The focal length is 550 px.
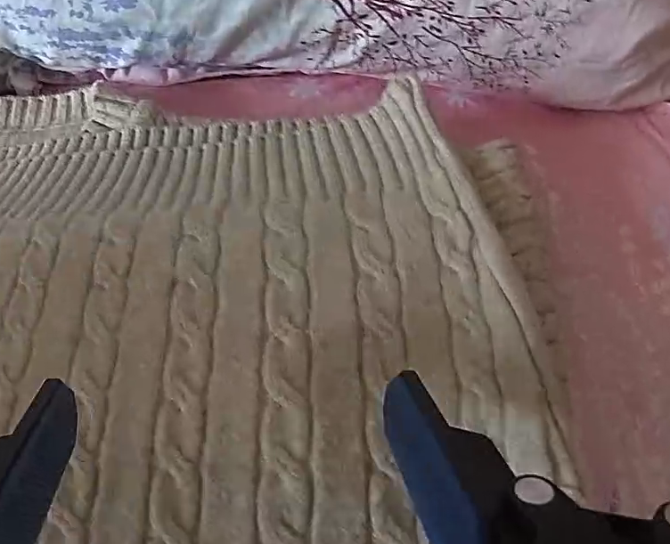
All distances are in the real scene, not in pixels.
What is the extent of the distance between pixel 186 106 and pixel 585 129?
7.91 inches

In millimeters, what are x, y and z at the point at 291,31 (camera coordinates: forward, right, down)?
(219, -16, -103)

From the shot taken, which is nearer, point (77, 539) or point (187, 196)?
point (77, 539)

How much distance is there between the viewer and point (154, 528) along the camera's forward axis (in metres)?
0.123

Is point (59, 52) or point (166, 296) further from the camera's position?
point (59, 52)

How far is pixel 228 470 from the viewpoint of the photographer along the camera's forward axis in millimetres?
134

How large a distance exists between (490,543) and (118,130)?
22.2cm

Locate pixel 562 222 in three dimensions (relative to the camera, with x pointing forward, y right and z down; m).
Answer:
(0.220, 0.098, -0.020)

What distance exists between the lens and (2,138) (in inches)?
9.05

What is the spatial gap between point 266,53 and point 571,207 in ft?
0.498

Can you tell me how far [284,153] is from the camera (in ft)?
0.715

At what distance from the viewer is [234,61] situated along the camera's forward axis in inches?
9.34

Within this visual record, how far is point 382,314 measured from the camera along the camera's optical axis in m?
0.163

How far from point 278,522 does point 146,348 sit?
0.064 meters

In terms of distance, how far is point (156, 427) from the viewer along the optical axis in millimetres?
140

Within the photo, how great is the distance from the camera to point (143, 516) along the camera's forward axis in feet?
0.407

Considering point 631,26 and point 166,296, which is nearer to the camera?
point 166,296
